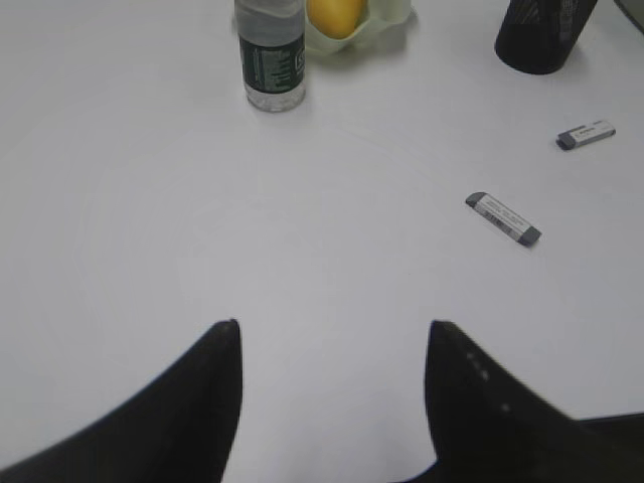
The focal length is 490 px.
Output the position of the bottle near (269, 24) minus the position of the fingertips, along camera axes x right, y down, z forward, in millimeters. -> (-45, -194, 284)
If the gripper's fingertips are the origin and the axes are the camera's (x right, y down, z forward), what are the eraser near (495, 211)'s coordinates in millimeters? -> (141, -42, 291)
